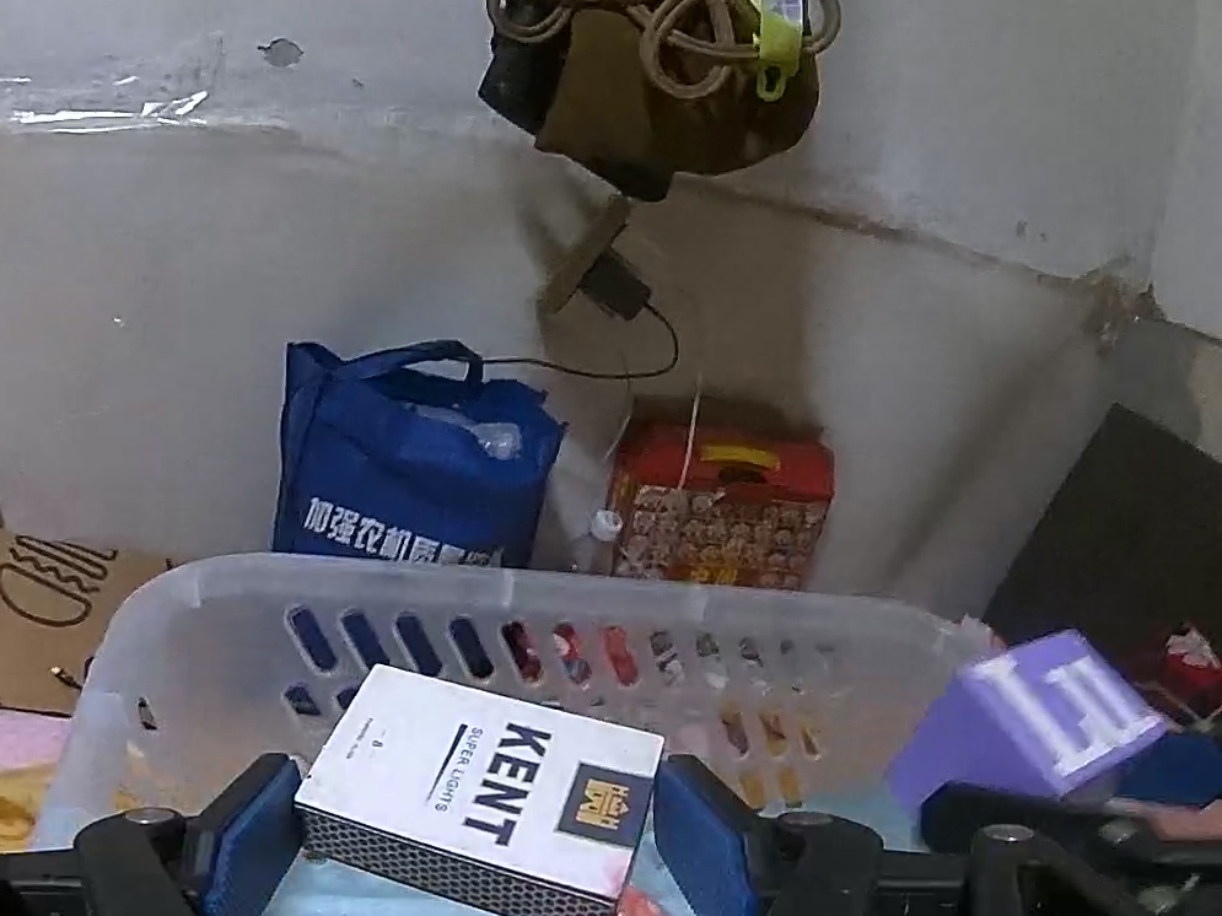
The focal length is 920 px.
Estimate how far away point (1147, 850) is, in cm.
12.0
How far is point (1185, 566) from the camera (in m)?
0.902
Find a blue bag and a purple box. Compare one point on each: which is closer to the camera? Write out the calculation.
Blue bag: pixel (405, 469), depth ≈ 80.1 cm
Purple box: pixel (1032, 715), depth ≈ 16.4 cm
Depths: 16.4 < 80.1
Answer: purple box
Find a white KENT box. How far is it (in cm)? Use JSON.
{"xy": [491, 801], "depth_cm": 14.0}
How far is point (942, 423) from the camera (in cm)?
107.1
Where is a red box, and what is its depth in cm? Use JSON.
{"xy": [712, 506], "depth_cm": 100.1}
